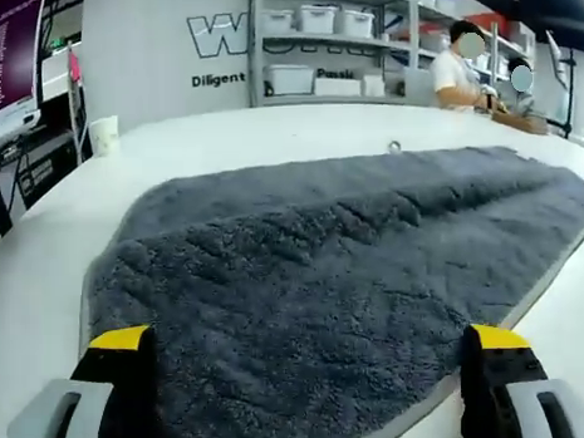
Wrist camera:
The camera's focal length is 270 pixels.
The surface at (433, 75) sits 1.297 m from the camera.
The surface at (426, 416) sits 0.074 m from the camera.
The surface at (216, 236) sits 0.163 m from the camera.
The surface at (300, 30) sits 1.815 m from the camera.
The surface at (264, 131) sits 0.536 m from the camera.
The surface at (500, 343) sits 0.071 m from the camera.
